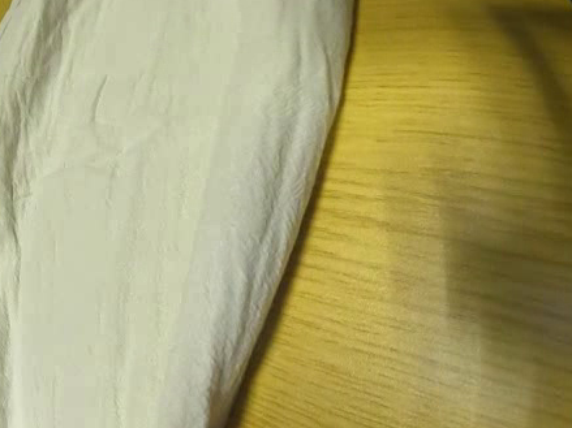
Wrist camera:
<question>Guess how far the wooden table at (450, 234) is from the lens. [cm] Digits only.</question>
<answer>9.4</answer>
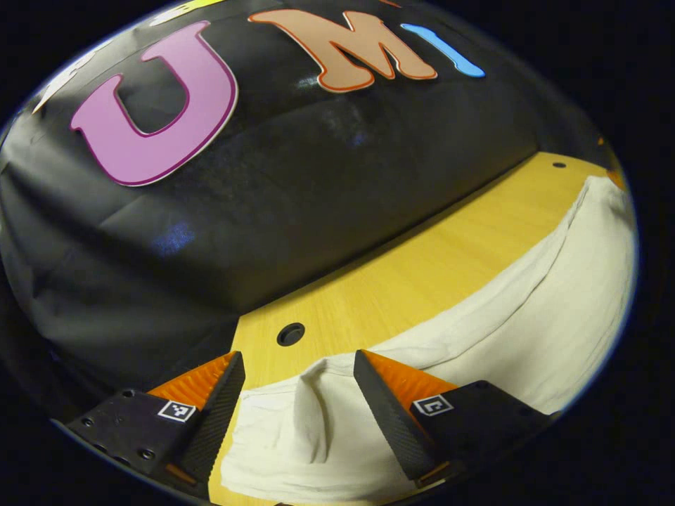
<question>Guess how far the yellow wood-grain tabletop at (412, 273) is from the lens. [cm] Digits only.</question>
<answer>33.8</answer>
